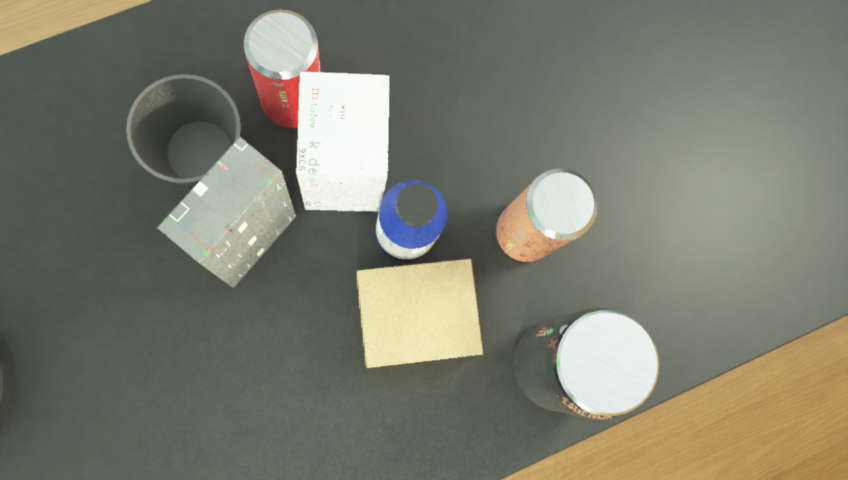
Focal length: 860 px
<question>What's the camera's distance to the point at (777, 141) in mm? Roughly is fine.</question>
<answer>Roughly 785mm</answer>
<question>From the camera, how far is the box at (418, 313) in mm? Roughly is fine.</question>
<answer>Roughly 698mm</answer>
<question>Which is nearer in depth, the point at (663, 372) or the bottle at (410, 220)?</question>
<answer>The bottle at (410, 220)</answer>
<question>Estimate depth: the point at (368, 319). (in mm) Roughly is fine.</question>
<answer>Roughly 693mm</answer>
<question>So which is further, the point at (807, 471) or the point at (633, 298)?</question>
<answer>The point at (807, 471)</answer>
